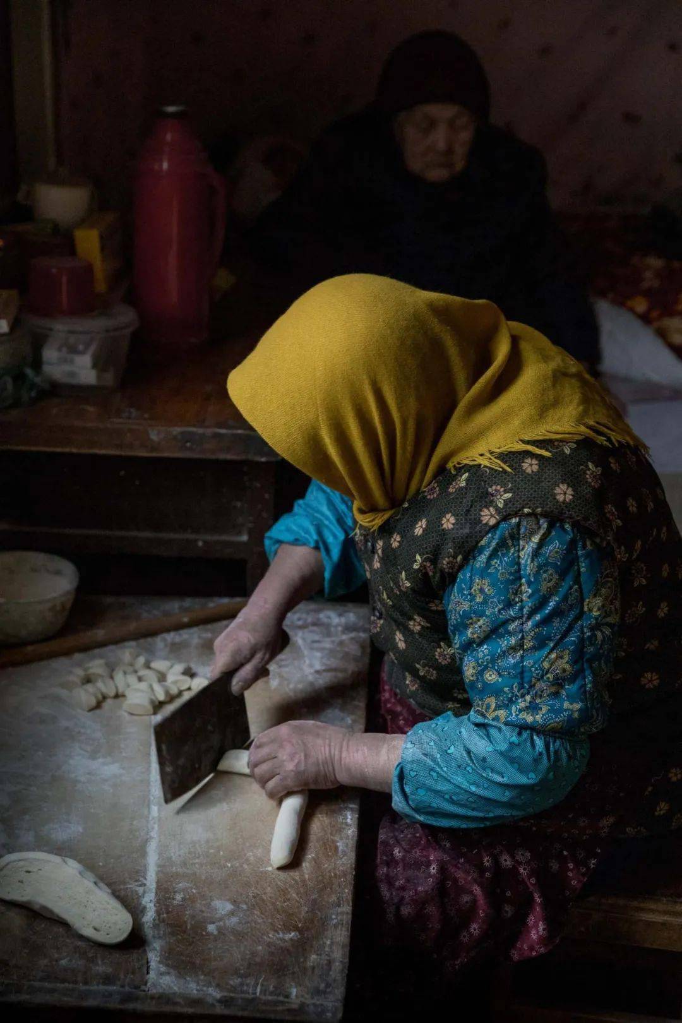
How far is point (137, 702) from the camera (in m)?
1.608
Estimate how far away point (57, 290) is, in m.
2.133
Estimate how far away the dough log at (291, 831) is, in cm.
136.0
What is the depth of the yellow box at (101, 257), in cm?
234.4
